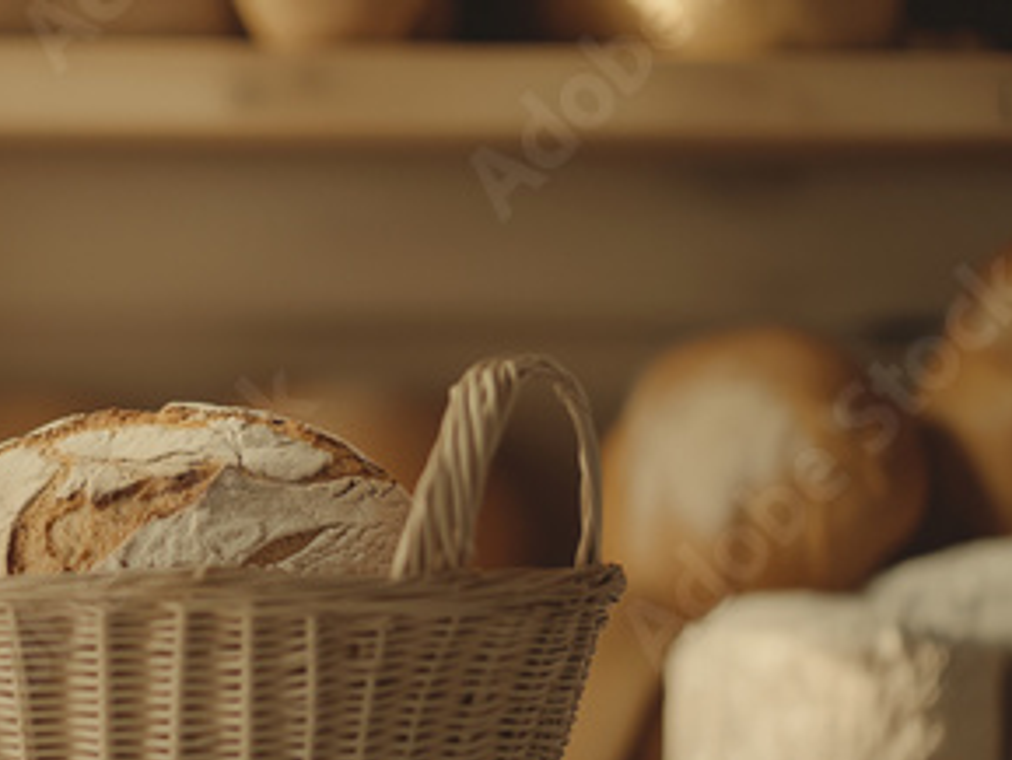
For a 0.1 meters opening, is the blurred bread loaf in background at (758, 471) narrow enough? Write 1 for yes and 0 for no.
Answer: 0
please estimate depth for the wicker basket at (173, 709)
[m]
Answer: ~1.29 meters
Which lies at the greater depth: the basket rim at (176, 586) or the blurred bread loaf in background at (758, 471)?
Answer: the blurred bread loaf in background
Tell me the distance between the wicker basket at (173, 709) and the scored bread crust at (159, 502). [m]
Answer: ~0.10 meters
